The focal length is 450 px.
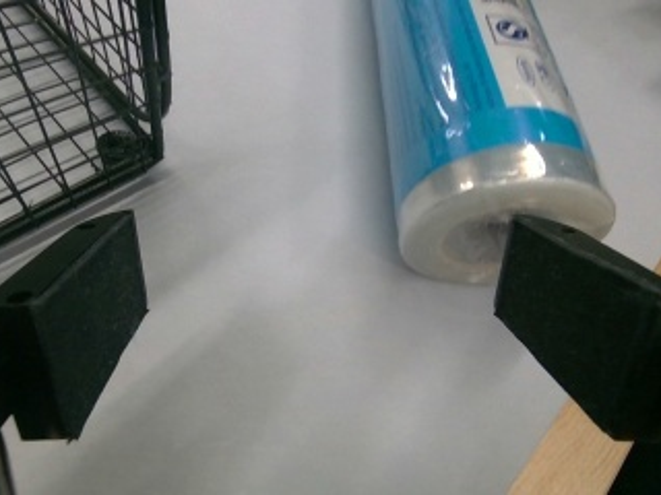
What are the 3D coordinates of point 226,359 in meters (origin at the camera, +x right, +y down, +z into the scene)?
(-0.030, 0.033, 0.128)

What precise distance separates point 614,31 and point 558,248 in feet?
0.923

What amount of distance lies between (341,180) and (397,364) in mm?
72

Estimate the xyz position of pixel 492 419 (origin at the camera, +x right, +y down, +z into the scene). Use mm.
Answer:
(49, 53, 142)

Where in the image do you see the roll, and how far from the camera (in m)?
[482,135], 0.129 m

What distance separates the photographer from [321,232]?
16.0cm

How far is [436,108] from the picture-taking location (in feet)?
0.460

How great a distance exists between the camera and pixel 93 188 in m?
0.144

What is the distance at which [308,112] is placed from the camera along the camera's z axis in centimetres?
18.7

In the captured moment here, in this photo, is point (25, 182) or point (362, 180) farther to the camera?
point (362, 180)

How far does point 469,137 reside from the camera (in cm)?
13.0

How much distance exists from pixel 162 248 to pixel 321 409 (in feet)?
0.229

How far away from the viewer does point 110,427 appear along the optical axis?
0.111 m

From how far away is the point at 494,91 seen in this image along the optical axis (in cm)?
13.5

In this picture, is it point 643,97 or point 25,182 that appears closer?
point 25,182

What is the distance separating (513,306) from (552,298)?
0.041ft

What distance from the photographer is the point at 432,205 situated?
5.07 inches
